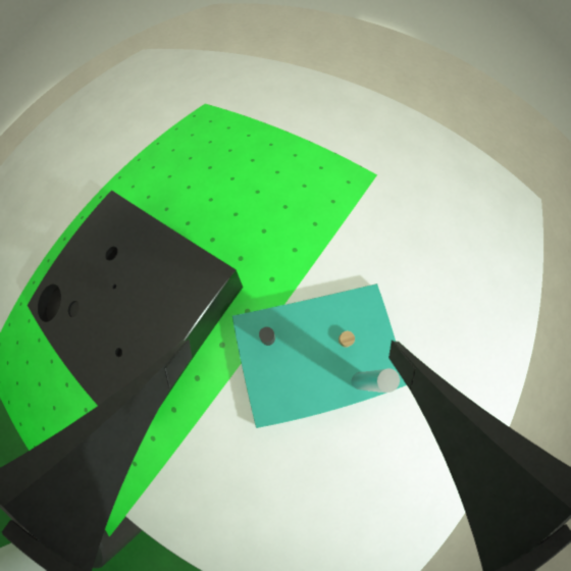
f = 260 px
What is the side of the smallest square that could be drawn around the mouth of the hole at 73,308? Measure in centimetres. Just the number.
1.6
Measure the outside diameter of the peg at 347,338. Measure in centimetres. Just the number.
1.3
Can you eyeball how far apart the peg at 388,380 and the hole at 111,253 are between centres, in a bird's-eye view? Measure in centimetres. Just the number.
24.8
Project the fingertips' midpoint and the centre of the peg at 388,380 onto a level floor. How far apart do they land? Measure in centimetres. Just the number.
6.3
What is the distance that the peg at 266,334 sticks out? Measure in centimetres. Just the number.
2.2
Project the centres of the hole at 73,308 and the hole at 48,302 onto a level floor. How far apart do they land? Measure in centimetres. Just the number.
4.2
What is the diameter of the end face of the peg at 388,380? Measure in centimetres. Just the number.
1.5
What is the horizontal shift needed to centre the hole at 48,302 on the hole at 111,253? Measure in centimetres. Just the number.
9.1
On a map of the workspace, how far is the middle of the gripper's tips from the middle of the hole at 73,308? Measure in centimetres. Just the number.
20.1
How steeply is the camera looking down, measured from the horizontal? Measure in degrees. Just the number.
70
